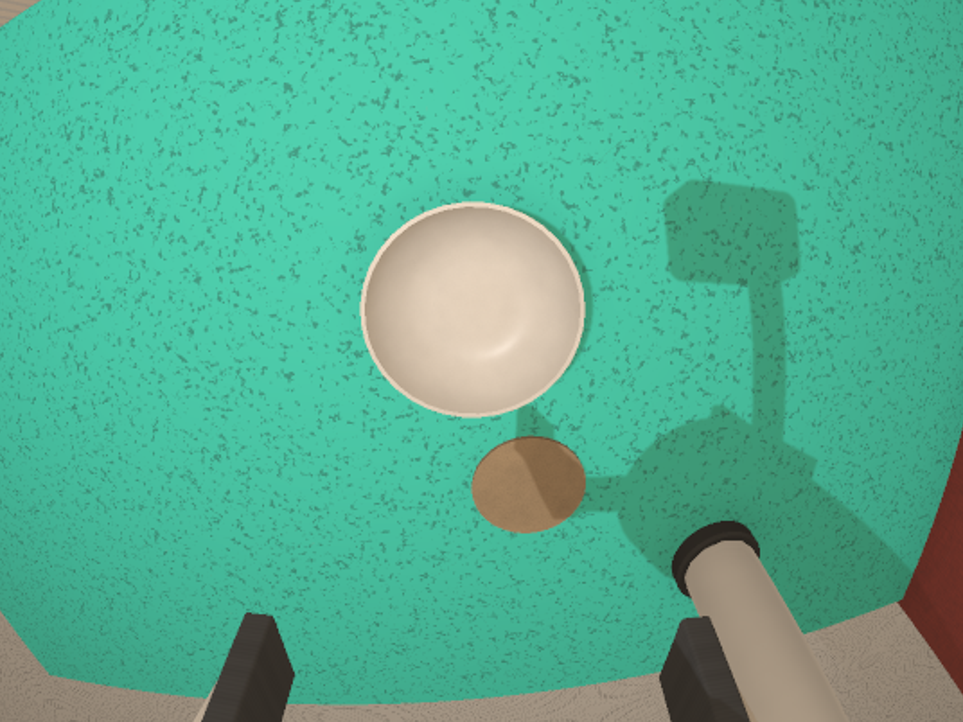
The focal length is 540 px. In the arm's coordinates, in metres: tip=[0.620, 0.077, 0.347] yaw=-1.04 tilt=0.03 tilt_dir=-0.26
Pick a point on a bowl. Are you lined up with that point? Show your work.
Bowl: pixel (473, 309)
Going straight down, the gripper lands at: (471, 316)
Error right in the picture ≈ 0.002 m
Error up in the picture ≈ 0.005 m
Picture right, in the arm's axes = (cos(yaw), sin(yaw)) = (cos(-1.04), sin(-1.04)) = (0.506, -0.862)
Picture up, in the arm's axes = (-sin(yaw), cos(yaw)) = (0.862, 0.506)
Move = error right × picture right + error up × picture up = 0.002 × (0.506, -0.862) + 0.005 × (0.862, 0.506) = (0.005, 0.001) m
New position = tip + move = (0.620, 0.077) + (0.005, 0.001) = (0.625, 0.078) m
Length of the move = √(0.005² + 0.001²) = 0.005 m
Lined up (within 0.02 m)? 0.005 < 0.02, so yes
